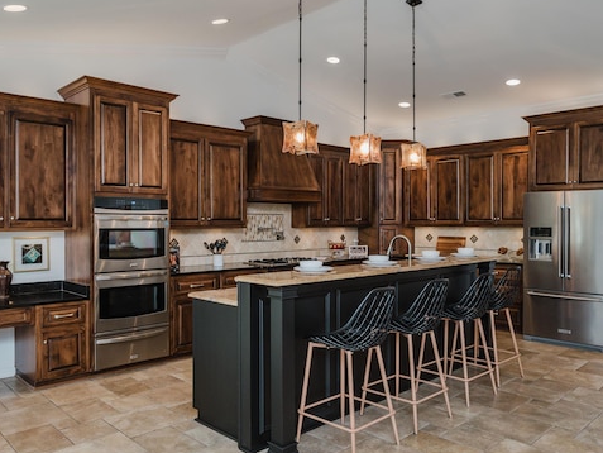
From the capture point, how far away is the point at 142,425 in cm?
374

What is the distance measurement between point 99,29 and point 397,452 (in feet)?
14.0

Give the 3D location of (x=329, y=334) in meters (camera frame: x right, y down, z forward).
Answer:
(0.18, 0.70, 3.47)

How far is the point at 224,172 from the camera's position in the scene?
613 centimetres

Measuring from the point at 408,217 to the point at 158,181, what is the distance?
4.27 meters

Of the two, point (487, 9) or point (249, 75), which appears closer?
point (487, 9)

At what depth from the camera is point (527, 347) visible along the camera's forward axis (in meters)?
6.19

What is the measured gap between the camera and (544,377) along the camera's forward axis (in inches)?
197

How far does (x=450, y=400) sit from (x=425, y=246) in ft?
14.0

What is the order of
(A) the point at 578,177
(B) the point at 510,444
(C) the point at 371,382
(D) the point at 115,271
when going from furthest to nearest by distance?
1. (A) the point at 578,177
2. (D) the point at 115,271
3. (C) the point at 371,382
4. (B) the point at 510,444

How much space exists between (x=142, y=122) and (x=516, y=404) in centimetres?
411

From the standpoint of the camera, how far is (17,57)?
15.7ft

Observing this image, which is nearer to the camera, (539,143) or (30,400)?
(30,400)

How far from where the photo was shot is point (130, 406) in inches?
162

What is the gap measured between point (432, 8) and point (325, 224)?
339 centimetres

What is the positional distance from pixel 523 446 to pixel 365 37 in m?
3.91

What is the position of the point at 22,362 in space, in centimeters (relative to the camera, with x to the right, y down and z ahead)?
(-253, 123, 472)

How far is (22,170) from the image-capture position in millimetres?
4570

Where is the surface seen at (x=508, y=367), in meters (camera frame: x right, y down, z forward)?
(2.03, 1.38, 5.33)

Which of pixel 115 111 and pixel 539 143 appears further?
pixel 539 143

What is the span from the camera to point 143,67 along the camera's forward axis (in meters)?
5.73

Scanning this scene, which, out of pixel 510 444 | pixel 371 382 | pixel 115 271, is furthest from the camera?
pixel 115 271

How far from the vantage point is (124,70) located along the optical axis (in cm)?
556
